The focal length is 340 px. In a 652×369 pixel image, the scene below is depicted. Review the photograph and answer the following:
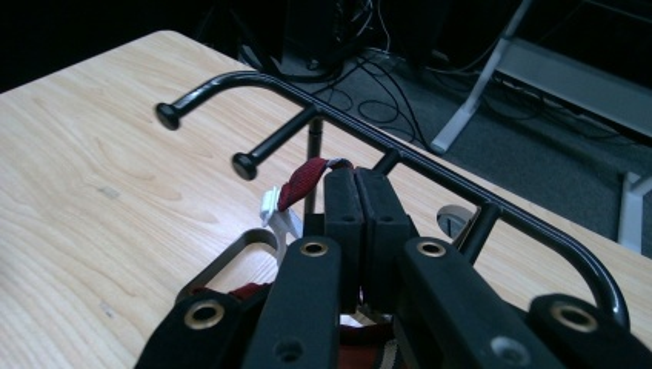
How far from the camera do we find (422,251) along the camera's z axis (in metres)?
0.072

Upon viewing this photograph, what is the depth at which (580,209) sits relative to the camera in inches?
51.05

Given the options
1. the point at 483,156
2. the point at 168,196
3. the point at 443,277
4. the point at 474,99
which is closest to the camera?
the point at 443,277

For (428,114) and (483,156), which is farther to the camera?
(428,114)

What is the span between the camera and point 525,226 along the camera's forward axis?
0.129 m

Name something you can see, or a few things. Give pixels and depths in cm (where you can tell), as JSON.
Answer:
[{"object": "white tag", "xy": [276, 214]}, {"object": "top bar", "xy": [429, 165], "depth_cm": 14.2}]

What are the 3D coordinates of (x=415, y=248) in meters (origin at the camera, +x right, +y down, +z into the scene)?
(0.020, 0.014, 0.073)

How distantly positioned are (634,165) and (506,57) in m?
0.798

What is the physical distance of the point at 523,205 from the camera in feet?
1.286

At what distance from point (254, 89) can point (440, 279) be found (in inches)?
18.26

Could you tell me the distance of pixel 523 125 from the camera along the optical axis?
1614 mm

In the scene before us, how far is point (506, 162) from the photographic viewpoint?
1424 mm

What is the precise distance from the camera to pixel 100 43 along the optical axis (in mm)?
998

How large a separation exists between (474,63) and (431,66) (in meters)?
0.224

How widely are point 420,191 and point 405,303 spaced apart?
0.327 meters

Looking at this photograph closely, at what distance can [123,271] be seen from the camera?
0.290m

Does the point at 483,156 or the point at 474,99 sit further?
the point at 474,99

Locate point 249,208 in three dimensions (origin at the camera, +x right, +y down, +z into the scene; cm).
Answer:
(-7.8, 2.5, 34.7)
